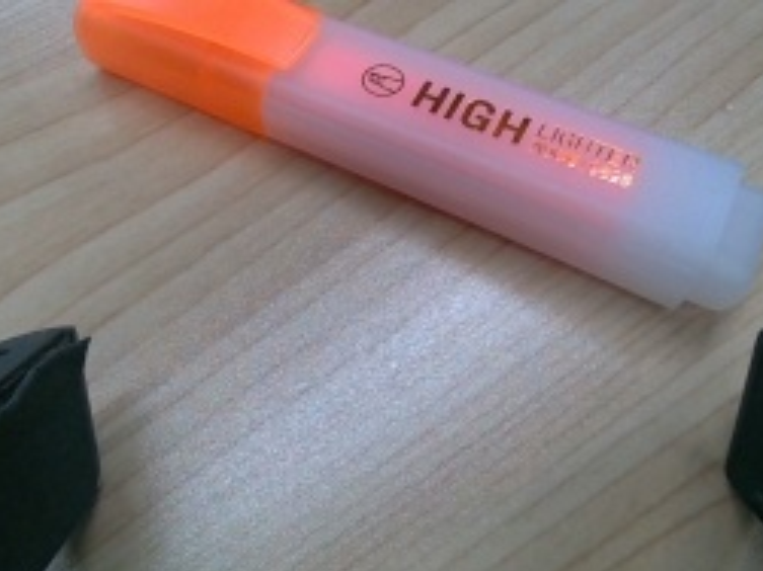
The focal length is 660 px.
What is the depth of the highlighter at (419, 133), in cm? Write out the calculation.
Actual span ≈ 2.3 cm
Endpoints: (399, 189), (446, 60)
Apparent span = √((446 − 399)² + (189 − 60)²) = 137 px
Distance from the camera = focal length × actual span / apparent span = 660 × 2.3 / 137 = 11.1 cm
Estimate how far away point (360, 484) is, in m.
0.10
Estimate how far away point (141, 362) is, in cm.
10.2
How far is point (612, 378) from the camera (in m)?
0.10
